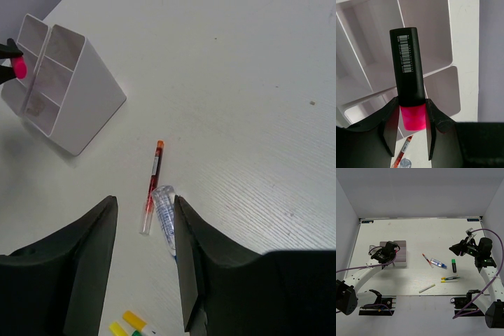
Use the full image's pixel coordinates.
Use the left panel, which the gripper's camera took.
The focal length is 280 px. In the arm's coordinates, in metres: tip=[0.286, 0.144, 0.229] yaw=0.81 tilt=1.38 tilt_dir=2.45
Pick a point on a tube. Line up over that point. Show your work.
Tube: at (166, 209)
Spot straight below the gripper: (215, 264)
Offset right in the picture ≈ -0.051 m
Offset up in the picture ≈ 0.066 m
Picture right, in the arm's axes = (cos(yaw), sin(yaw)) = (cos(0.81), sin(0.81)) = (0.689, 0.724)
Picture up, in the arm's axes = (-sin(yaw), cos(yaw)) = (-0.724, 0.689)
Move = offset right · picture right + offset up · picture up = -0.051 · (0.689, 0.724) + 0.066 · (-0.724, 0.689) = (-0.083, 0.009) m
Target = tip + move = (0.286, 0.144) + (-0.083, 0.009) = (0.203, 0.153) m
Distance to move = √((-0.083)² + 0.009²) = 0.083 m
Lined up before moving (within 0.02 m)? 0.083 ≥ 0.02, so no
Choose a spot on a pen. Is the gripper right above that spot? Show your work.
Pen: at (152, 186)
Spot straight below the gripper: (215, 264)
Offset right in the picture ≈ -0.078 m
Offset up in the picture ≈ 0.111 m
Picture right, in the arm's axes = (cos(yaw), sin(yaw)) = (cos(0.81), sin(0.81)) = (0.689, 0.724)
Picture up, in the arm's axes = (-sin(yaw), cos(yaw)) = (-0.724, 0.689)
Move = offset right · picture right + offset up · picture up = -0.078 · (0.689, 0.724) + 0.111 · (-0.724, 0.689) = (-0.134, 0.020) m
Target = tip + move = (0.286, 0.144) + (-0.134, 0.020) = (0.152, 0.164) m
Distance to move = √((-0.134)² + 0.020²) = 0.135 m
Lined up (within 0.02 m)? 0.135 ≥ 0.02, so no
